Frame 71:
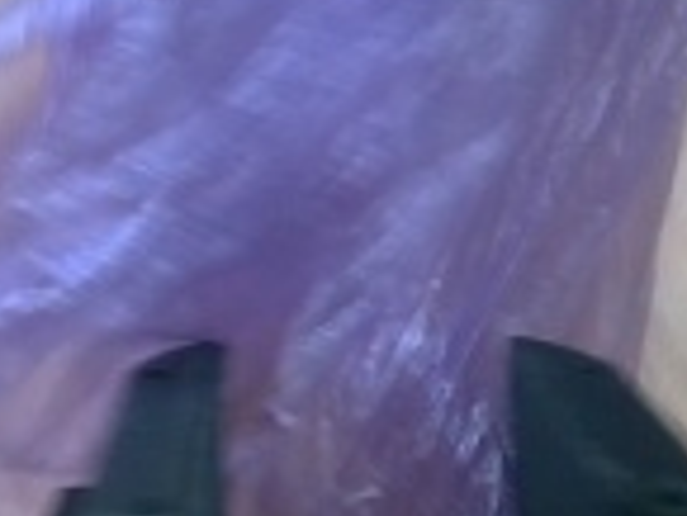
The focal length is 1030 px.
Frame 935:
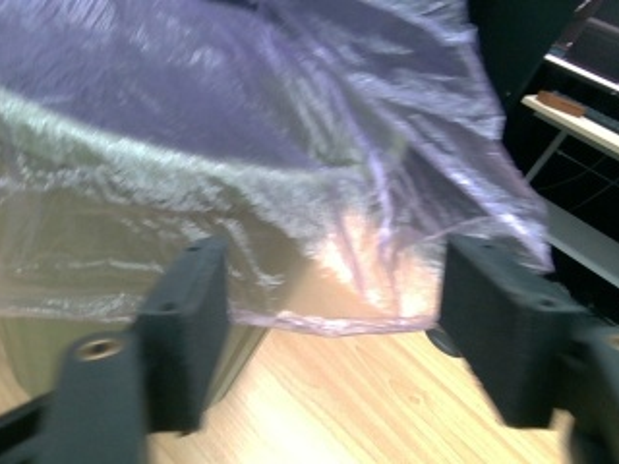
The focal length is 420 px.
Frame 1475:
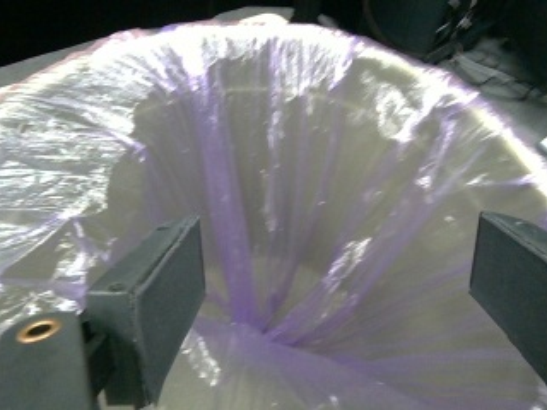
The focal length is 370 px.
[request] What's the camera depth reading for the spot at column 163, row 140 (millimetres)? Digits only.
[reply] 152
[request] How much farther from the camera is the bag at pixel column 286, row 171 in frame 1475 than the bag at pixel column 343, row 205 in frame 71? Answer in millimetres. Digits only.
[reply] 61
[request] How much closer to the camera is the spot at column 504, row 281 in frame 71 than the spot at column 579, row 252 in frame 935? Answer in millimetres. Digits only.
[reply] 1606
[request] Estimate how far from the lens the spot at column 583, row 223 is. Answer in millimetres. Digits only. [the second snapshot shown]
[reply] 1733
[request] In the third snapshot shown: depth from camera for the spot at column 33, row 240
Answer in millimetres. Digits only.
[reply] 113
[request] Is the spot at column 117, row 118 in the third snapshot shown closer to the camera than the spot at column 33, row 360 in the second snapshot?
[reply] Yes.
